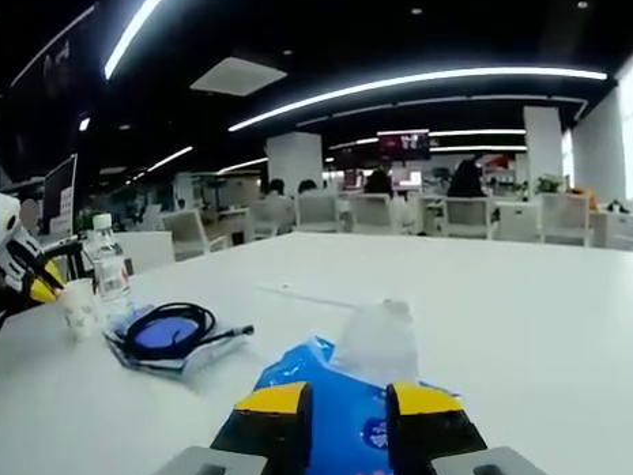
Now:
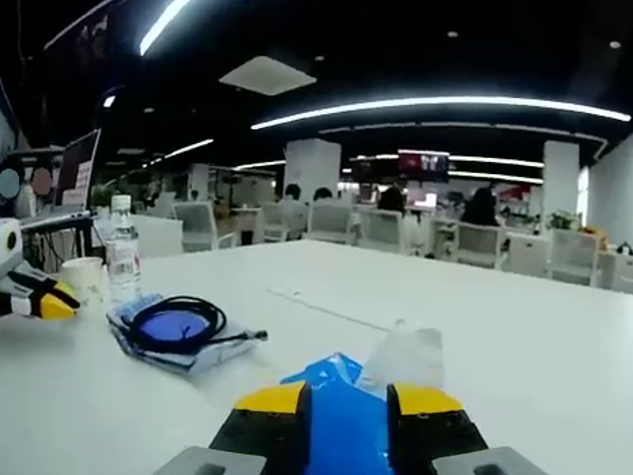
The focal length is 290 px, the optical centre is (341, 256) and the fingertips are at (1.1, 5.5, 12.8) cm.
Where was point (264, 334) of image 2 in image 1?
[251, 328]
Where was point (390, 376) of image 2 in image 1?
[362, 353]
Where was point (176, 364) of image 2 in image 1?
[169, 368]
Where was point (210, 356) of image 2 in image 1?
[200, 356]
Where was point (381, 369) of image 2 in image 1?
[353, 347]
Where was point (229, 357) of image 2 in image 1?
[220, 355]
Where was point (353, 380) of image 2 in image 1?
[326, 361]
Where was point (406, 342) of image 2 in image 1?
[374, 317]
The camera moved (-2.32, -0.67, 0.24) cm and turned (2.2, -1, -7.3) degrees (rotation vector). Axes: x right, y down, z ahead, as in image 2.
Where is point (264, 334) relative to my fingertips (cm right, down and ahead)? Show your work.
Same point in image 1: (251, 328)
Lens distortion: too large to triangulate
Depth by eye ~ 31.4 cm
Right of the camera ~ -8.8 cm
Down from the camera ~ 8.9 cm
From the fingertips = (right, down, depth) - fingertips = (-8.8, 8.9, 31.4) - (1.1, 5.5, 12.8) = (-9.9, 3.4, 18.6) cm
Between the fingers? no
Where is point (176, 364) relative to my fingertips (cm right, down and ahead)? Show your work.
Same point in image 1: (169, 368)
Lens distortion: too large to triangulate
Depth by eye ~ 25.3 cm
Right of the camera ~ -17.5 cm
Down from the camera ~ 11.3 cm
From the fingertips = (right, down, depth) - fingertips = (-17.5, 11.3, 25.3) - (1.1, 5.5, 12.8) = (-18.6, 5.8, 12.5) cm
Between the fingers? no
